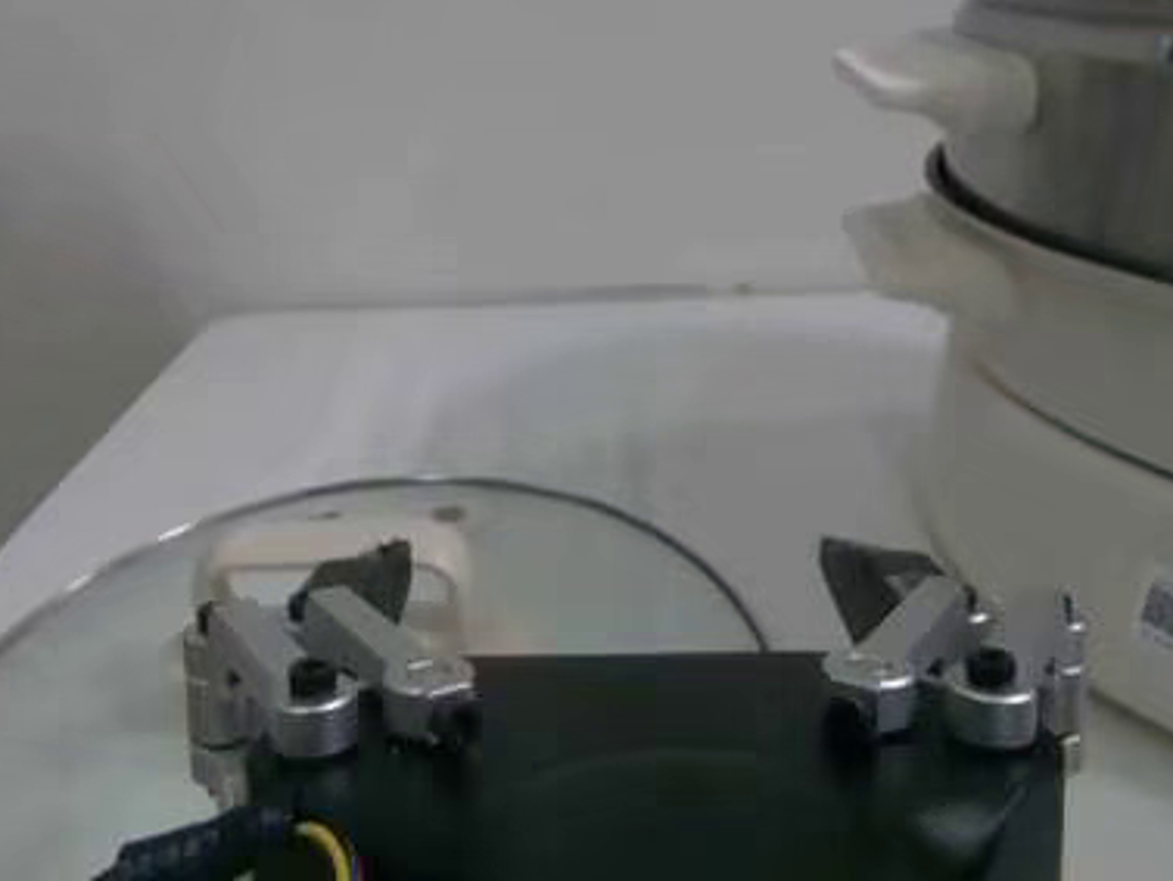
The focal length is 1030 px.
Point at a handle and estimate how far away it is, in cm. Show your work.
Position in the image: (941, 76)
Edges: (850, 82), (1034, 82)
Size in pixels = 1034 - 850 = 184 px
Physical size: about 5.2 cm
Depth = focal length * physical size / size in pixels = 1030 * 5.2 / 184 = 29.1 cm
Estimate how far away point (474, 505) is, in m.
0.445
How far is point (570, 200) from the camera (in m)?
0.665
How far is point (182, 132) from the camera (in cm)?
65.5
